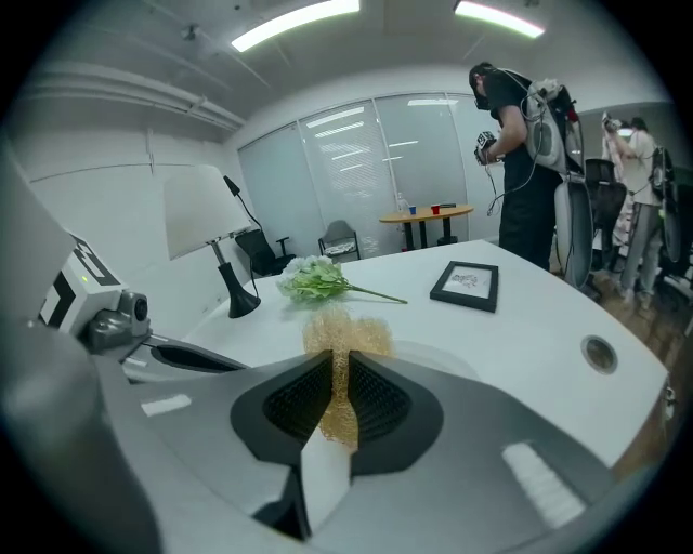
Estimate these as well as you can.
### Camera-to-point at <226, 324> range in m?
0.346

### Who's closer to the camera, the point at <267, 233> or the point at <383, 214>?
point at <383, 214>

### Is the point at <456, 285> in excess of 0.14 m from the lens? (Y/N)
Y

